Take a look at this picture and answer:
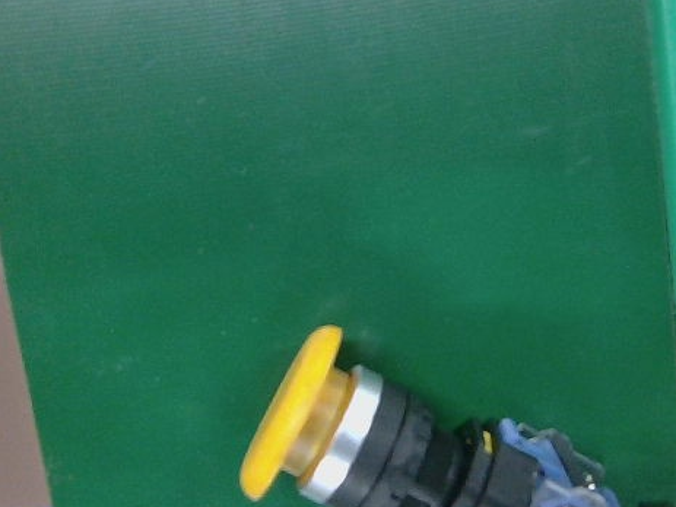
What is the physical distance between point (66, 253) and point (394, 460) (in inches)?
3.39

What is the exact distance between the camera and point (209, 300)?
0.156m

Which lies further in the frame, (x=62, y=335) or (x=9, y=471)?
(x=9, y=471)

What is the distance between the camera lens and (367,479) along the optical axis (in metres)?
0.130

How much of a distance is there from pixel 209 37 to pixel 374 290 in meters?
0.065

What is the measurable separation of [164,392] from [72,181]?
2.03 inches

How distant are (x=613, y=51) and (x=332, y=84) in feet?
0.200

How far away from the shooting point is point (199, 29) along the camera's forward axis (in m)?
0.150

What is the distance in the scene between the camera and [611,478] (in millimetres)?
154

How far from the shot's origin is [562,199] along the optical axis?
0.149 meters

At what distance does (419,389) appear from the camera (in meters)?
0.156

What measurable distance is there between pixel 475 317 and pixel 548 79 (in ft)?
0.179

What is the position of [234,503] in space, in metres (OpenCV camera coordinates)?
(-0.025, 0.059, 0.161)

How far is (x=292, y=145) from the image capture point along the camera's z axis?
151 mm

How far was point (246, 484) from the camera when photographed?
0.137 metres

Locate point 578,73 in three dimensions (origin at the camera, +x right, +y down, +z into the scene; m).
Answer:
(0.052, -0.039, 0.146)

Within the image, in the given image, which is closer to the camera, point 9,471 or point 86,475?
point 86,475

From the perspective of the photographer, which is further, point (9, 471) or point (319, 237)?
point (9, 471)

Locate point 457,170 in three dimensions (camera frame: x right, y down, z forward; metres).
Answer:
(0.026, -0.018, 0.149)

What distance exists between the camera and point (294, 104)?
150 millimetres

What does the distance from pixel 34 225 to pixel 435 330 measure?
0.093m
